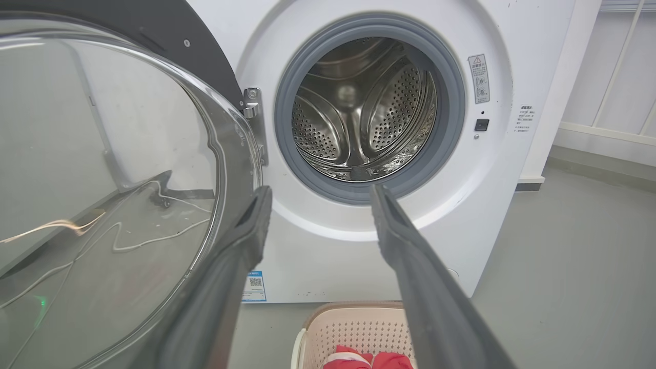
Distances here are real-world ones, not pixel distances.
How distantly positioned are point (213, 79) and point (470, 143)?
44.9 centimetres

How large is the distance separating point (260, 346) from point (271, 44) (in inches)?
24.84

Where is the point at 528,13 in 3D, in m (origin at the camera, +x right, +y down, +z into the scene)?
(0.306, -0.247, 0.362)

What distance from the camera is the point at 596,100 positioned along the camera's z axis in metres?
1.364

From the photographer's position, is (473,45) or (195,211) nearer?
(195,211)

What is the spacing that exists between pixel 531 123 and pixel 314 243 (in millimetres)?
472

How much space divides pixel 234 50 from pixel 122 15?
0.183 metres

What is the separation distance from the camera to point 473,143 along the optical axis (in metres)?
0.475

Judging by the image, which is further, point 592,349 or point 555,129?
point 555,129

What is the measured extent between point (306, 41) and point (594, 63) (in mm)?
1819

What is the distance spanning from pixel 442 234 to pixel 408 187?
140 millimetres

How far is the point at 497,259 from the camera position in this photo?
0.810 meters

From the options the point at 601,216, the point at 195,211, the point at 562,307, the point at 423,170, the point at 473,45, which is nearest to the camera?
the point at 195,211

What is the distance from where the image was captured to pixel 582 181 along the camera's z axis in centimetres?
125.7

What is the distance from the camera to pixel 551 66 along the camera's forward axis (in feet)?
1.296

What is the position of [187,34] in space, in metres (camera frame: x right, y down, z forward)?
(-0.151, -0.157, 0.274)

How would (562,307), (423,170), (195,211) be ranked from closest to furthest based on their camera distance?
(195,211) → (423,170) → (562,307)

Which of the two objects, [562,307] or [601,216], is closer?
[562,307]

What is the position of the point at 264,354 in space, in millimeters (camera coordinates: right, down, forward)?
(-137, 401, 561)

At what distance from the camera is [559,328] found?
1.948 ft

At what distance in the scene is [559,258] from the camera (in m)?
0.802

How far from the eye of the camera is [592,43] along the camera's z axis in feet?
4.180

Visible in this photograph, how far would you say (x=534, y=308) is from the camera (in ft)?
2.123
